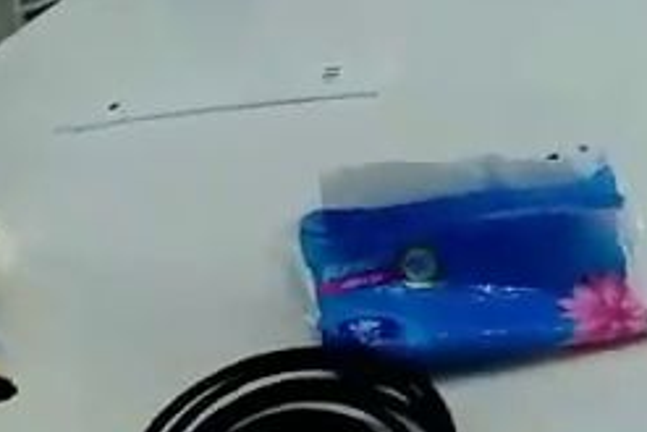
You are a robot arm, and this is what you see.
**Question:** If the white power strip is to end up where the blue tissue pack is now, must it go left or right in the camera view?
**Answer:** right

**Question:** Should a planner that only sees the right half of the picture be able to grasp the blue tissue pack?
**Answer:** yes

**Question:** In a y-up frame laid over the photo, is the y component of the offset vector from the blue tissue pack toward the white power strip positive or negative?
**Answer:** positive

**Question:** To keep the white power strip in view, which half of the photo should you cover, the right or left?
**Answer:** right

